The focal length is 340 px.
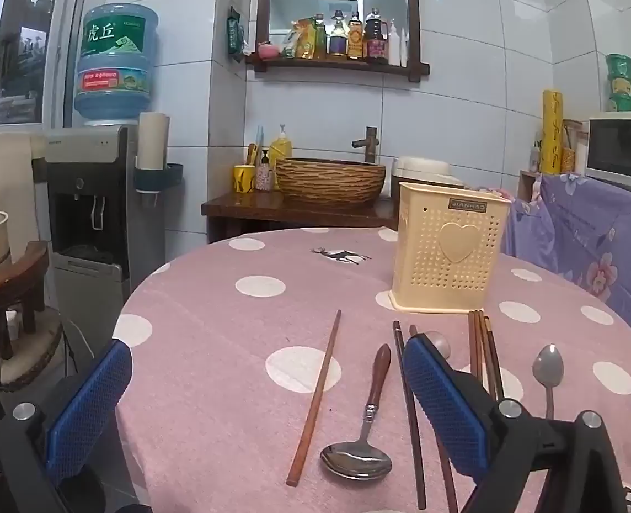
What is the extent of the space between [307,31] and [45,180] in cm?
113.2

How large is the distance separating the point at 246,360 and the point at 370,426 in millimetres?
130

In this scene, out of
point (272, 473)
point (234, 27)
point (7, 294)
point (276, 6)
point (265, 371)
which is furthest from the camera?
point (276, 6)

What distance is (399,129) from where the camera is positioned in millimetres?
1335

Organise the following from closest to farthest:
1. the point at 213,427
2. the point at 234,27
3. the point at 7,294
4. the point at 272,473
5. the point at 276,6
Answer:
1. the point at 272,473
2. the point at 213,427
3. the point at 7,294
4. the point at 234,27
5. the point at 276,6

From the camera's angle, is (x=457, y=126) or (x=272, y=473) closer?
(x=272, y=473)

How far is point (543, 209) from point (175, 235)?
1.38m

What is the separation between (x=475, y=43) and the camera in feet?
3.85

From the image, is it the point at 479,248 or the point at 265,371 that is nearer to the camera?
the point at 265,371

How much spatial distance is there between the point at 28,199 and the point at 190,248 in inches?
23.46

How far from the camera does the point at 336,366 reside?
30.1 centimetres

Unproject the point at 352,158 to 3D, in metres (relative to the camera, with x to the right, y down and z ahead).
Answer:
(0.164, -0.409, 1.389)

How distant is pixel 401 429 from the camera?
227 millimetres

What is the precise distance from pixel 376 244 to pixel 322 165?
0.39 meters

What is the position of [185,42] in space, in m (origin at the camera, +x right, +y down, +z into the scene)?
(-0.416, -0.721, 0.910)

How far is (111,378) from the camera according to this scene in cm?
8.3

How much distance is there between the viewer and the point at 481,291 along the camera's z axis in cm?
41.2

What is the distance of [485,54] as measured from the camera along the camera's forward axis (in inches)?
46.76

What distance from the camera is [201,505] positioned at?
14.9 centimetres

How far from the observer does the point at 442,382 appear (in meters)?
0.09

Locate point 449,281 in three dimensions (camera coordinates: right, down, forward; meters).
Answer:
(0.171, 0.032, 0.407)

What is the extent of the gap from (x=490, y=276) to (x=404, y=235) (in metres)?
0.13

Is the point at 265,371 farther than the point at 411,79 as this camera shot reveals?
No
